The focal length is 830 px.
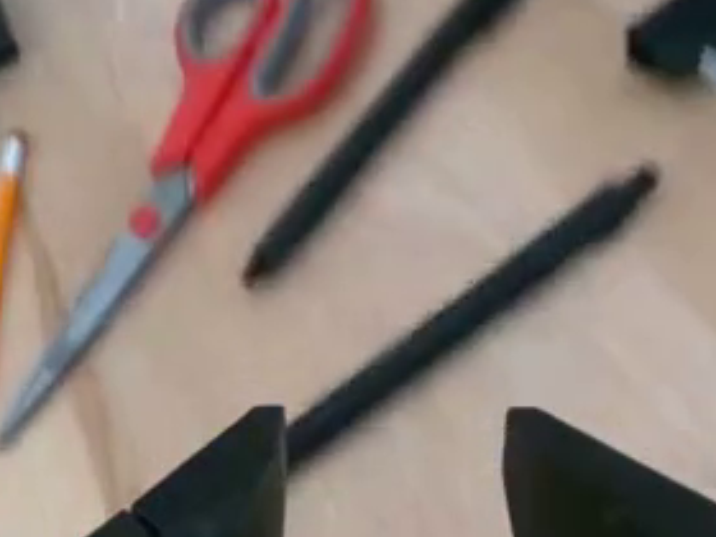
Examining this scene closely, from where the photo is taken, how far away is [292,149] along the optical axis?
262mm

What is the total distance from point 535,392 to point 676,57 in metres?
0.097

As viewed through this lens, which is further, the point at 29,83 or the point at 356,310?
the point at 29,83

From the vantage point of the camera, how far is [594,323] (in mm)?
203

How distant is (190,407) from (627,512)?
0.169 m

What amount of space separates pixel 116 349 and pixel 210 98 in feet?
0.286

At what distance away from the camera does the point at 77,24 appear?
331 millimetres

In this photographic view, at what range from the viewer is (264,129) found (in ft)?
0.864

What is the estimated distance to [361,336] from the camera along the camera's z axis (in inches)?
8.72

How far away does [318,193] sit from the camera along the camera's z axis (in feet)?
0.791

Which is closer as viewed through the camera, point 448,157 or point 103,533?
point 103,533

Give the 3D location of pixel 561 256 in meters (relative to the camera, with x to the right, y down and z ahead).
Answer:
(0.050, -0.003, 0.209)

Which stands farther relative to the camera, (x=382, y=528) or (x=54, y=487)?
(x=54, y=487)

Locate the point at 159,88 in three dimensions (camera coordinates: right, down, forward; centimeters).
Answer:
(-7.2, -6.5, 29.6)

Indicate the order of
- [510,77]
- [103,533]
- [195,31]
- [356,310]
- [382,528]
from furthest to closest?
[195,31] → [510,77] → [356,310] → [382,528] → [103,533]

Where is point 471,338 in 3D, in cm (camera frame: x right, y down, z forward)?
(2.8, 1.8, 21.1)

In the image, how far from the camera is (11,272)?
0.274 metres

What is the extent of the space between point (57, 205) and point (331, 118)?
0.332 ft

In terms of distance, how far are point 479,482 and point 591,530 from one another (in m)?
0.117

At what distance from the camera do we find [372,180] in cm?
24.7

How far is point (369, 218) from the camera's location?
0.240 metres

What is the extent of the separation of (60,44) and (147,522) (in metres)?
0.298

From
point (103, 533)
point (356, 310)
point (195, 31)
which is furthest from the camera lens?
point (195, 31)
